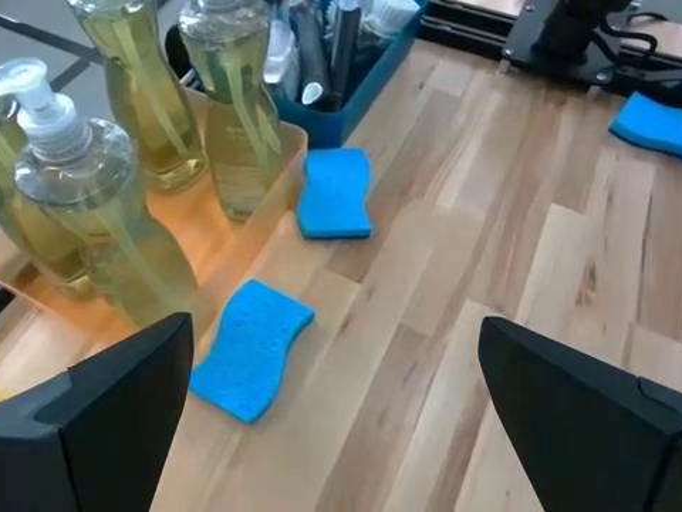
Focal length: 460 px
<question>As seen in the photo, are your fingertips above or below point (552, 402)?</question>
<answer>above</answer>
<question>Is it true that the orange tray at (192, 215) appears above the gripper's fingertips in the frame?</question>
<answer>yes</answer>
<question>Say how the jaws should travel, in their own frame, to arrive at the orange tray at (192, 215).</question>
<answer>left: 125 mm / down: 62 mm / forward: 357 mm</answer>
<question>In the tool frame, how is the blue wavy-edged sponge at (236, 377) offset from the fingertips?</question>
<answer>left: 64 mm / down: 156 mm / forward: 212 mm</answer>
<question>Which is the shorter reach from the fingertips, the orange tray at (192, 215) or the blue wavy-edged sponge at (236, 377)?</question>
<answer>the blue wavy-edged sponge</answer>
